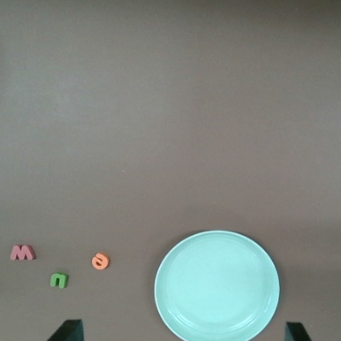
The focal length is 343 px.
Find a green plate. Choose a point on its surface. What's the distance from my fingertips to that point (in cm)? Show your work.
Where the fingertips would meet: at (187, 330), depth ≈ 16.4 cm
Green plate: at (216, 290), depth ≈ 56.2 cm
Forward = object depth − fingertip depth = 56.2 − 16.4 = 39.8 cm
Right of the fingertips ≈ 2.2 cm
Down from the fingertips ≈ 8.0 cm
Straight-line distance = √(forward² + right² + down²) = √(39.8² + 2.2² + 8.0²) = 40.7 cm
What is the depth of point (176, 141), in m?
0.532
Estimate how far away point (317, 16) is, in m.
0.504
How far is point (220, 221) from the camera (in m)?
0.550
